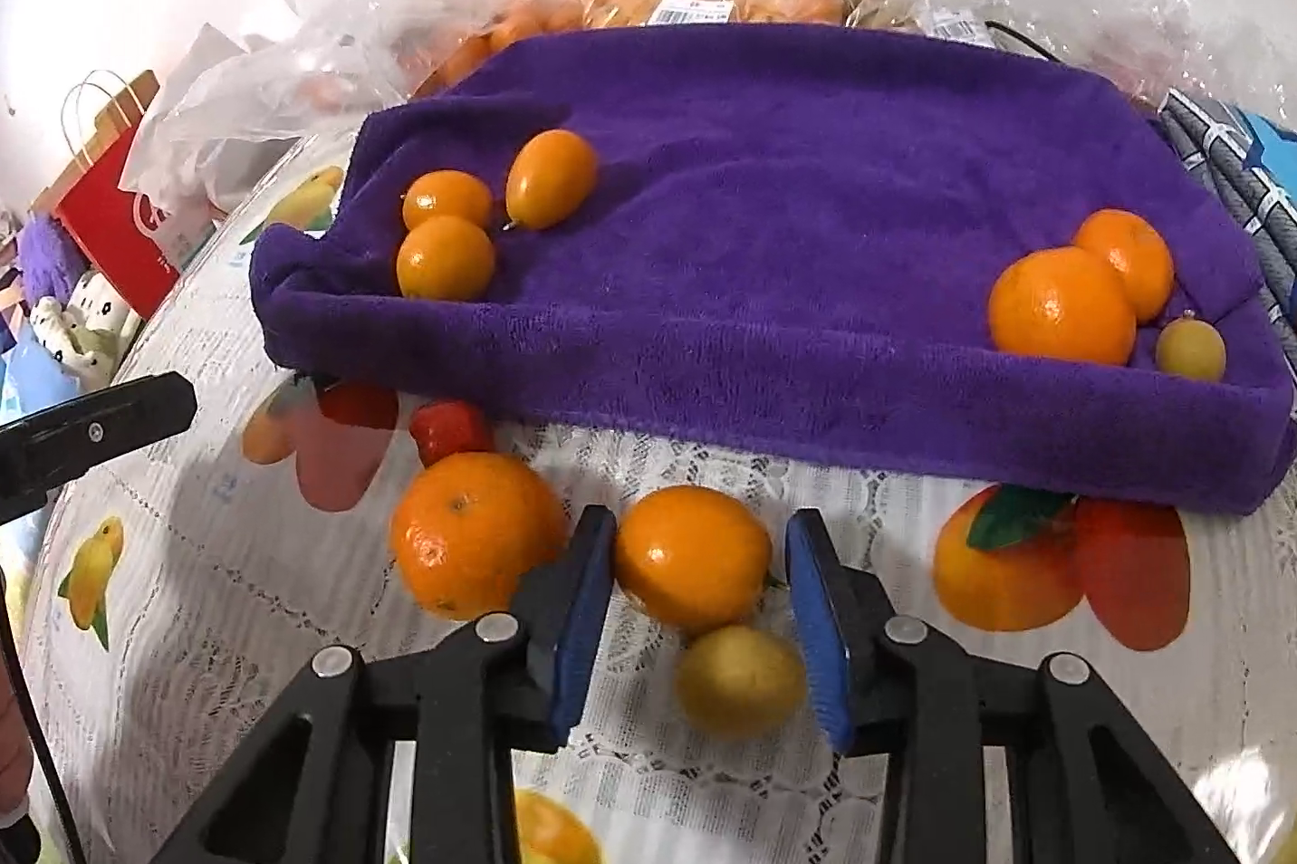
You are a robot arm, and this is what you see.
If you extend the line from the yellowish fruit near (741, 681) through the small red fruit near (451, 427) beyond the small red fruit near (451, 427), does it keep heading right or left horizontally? left
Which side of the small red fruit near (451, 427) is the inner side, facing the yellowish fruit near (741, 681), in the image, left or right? right
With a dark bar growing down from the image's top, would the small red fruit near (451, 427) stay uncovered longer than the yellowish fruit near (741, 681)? no
